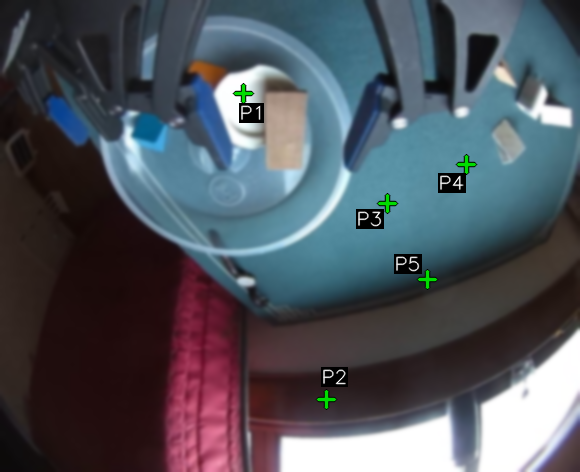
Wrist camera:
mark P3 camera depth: 235 millimeters.
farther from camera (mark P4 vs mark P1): Mark P4.
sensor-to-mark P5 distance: 352 millimeters.
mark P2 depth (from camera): 328 millimeters.
